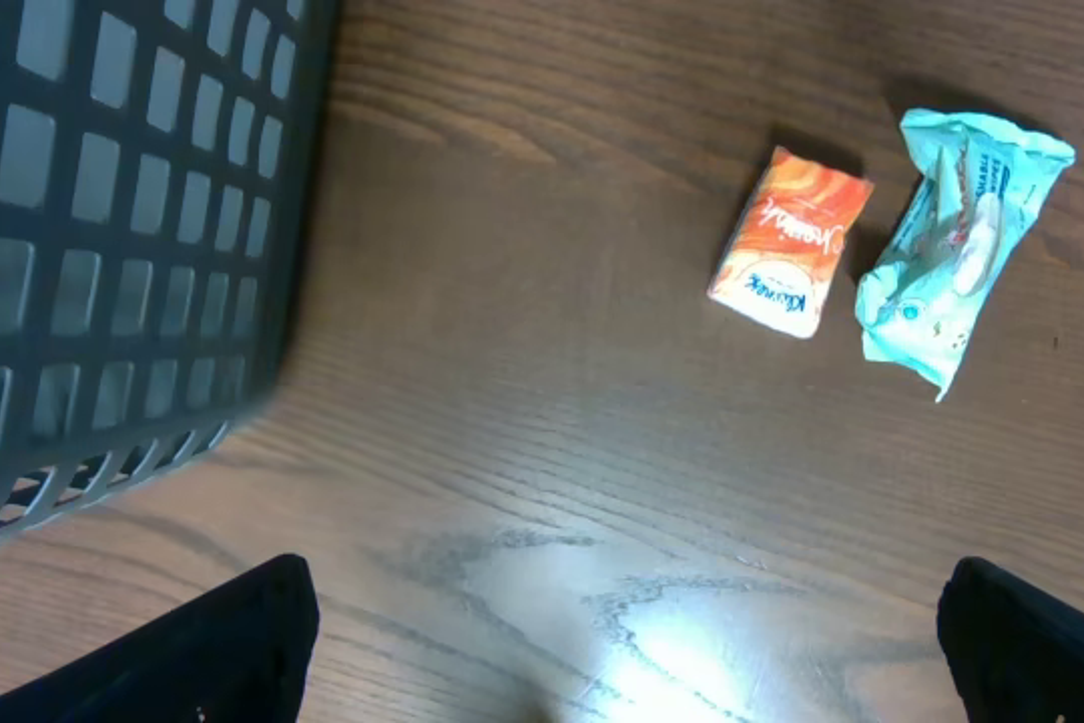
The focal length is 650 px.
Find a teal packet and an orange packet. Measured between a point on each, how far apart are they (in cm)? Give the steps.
Teal packet: at (992, 163), depth ≈ 26.9 cm
Orange packet: at (773, 278), depth ≈ 28.8 cm
Offset across the image ≈ 9.8 cm
Depth offset = 28.8 - 26.9 = 1.9 cm
Distance = √(offset across the image² + depth offset²) = √(9.8² + 1.9²) = 10.0 cm
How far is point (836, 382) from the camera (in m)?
0.32
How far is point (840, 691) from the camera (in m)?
0.32
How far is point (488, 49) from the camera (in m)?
0.33
